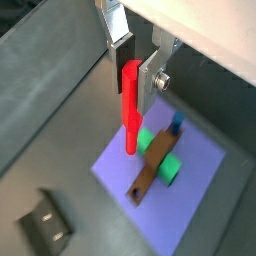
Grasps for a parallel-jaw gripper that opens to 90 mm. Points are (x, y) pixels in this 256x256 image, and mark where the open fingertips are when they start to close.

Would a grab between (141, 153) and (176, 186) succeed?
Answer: Yes

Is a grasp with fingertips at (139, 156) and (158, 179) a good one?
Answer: Yes

